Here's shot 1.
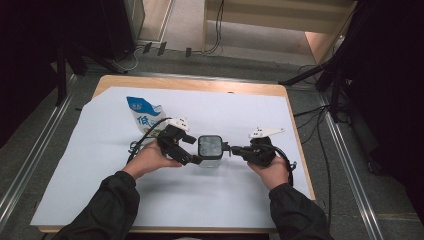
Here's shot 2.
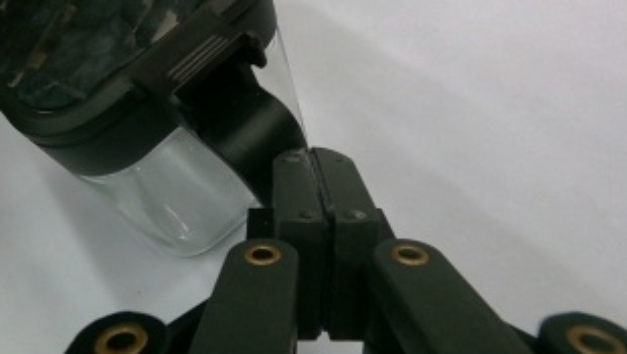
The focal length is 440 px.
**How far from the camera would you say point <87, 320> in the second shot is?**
~15.9 cm

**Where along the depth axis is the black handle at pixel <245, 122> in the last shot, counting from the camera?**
~8.7 cm

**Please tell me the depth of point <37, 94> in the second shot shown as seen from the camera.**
~9.8 cm

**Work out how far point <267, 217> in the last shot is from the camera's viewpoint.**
~8.7 cm

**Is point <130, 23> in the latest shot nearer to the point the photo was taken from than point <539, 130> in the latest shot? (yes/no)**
yes

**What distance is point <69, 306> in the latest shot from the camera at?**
~16.3 cm

